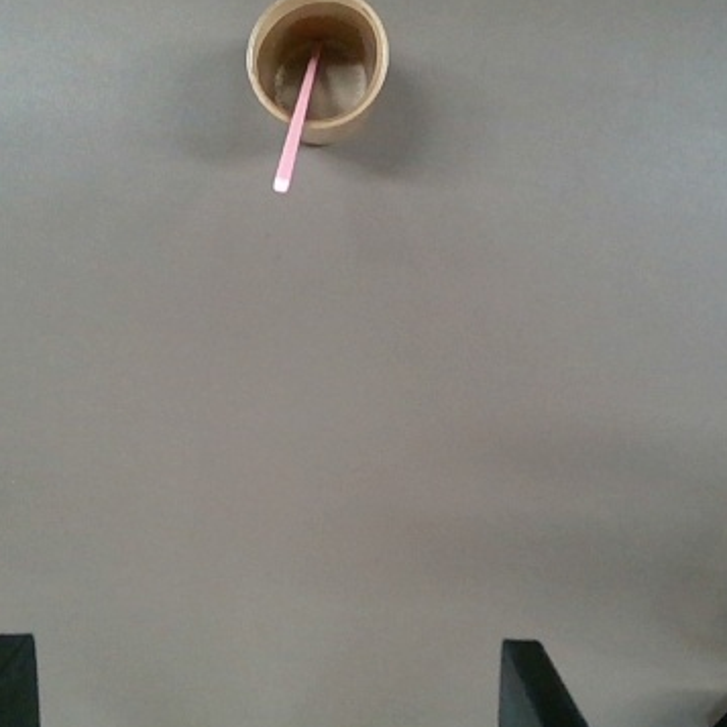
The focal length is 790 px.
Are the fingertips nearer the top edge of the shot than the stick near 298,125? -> no
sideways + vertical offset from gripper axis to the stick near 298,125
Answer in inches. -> 0.2 in to the left / 6.6 in up
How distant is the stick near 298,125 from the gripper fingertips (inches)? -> 14.2 in
